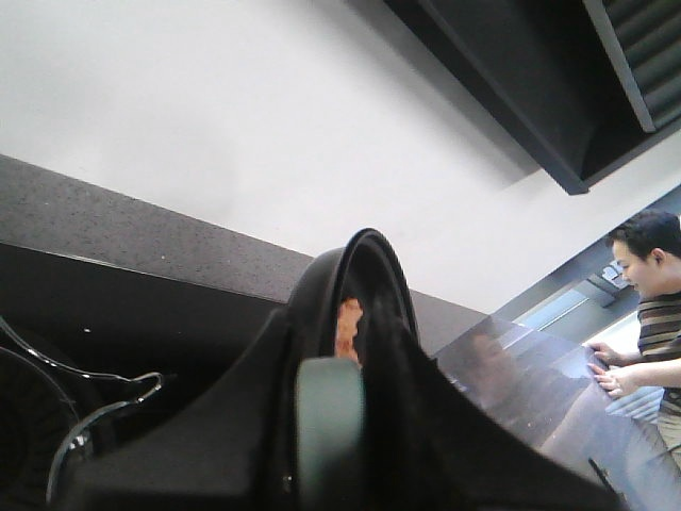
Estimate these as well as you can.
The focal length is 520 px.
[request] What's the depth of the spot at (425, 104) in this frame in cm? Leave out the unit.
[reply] 58.2
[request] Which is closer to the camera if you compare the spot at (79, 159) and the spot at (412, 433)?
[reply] spot at (412, 433)
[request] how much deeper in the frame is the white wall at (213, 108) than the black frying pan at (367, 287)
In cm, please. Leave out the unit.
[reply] 23.9
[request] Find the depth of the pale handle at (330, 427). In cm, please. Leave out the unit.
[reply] 8.7
